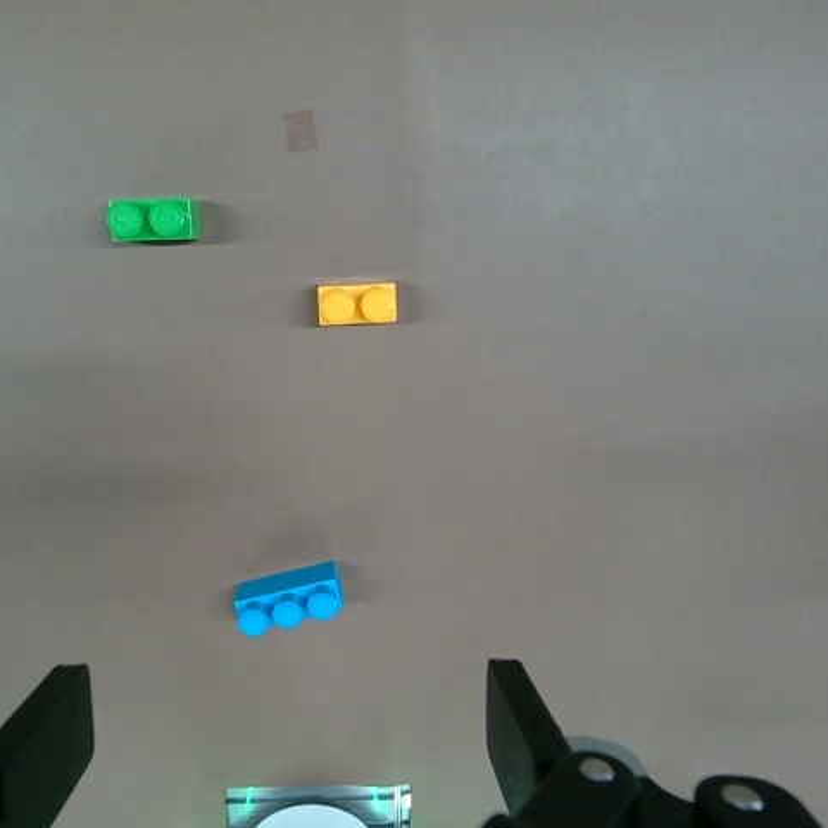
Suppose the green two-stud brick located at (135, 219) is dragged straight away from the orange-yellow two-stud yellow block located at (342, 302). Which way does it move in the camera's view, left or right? left
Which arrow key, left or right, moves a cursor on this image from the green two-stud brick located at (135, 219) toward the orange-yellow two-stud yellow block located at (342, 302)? right
